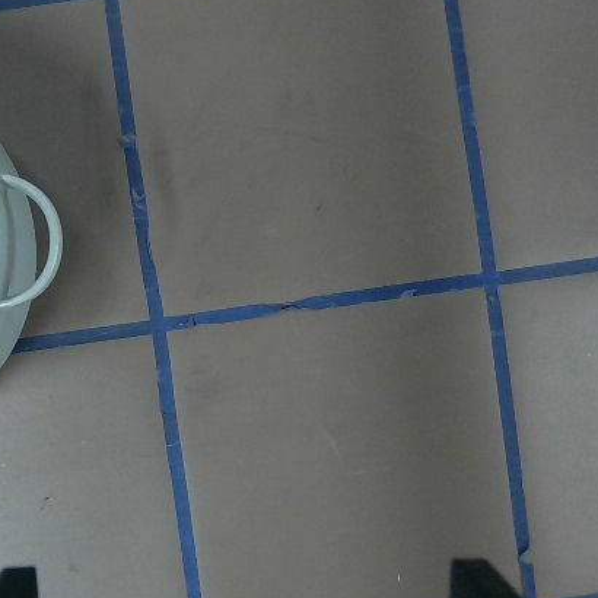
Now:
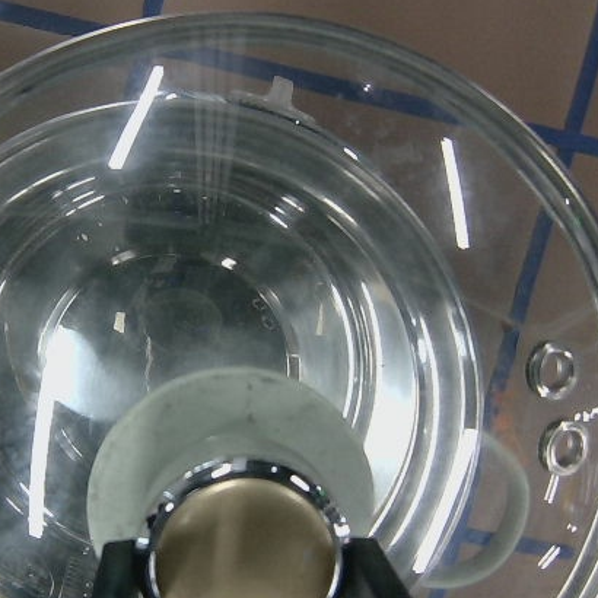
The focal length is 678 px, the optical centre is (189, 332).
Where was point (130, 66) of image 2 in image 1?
out of view
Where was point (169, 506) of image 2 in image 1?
out of view
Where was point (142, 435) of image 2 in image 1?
out of view
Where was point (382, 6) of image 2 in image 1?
out of view
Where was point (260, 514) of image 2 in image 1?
out of view
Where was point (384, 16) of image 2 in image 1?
out of view
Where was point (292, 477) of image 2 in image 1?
out of view
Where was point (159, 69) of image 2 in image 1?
out of view
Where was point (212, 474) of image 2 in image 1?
out of view
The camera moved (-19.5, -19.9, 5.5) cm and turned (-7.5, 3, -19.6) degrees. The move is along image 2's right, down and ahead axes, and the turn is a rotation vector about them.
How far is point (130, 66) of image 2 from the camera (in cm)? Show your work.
Match in image 1: out of view, so can't triangulate
Depth ≈ 19.3 cm
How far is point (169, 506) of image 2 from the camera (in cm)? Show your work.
Match in image 1: out of view, so can't triangulate
Depth ≈ 13.9 cm
